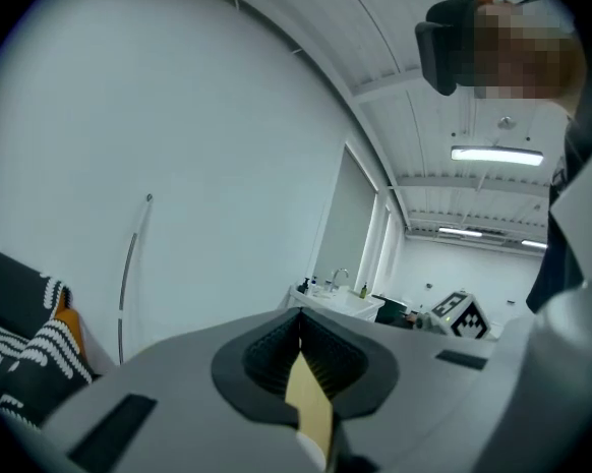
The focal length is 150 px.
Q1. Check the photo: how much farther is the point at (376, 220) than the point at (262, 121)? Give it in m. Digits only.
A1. 1.677

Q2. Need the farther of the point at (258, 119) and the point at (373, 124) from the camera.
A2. point at (373, 124)

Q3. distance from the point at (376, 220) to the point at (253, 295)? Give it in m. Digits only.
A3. 2.392

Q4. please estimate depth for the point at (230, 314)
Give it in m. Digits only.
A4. 0.845

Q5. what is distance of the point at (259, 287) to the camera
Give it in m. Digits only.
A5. 0.976

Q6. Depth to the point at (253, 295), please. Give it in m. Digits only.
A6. 0.949

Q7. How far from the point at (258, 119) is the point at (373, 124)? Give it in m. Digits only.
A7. 1.620

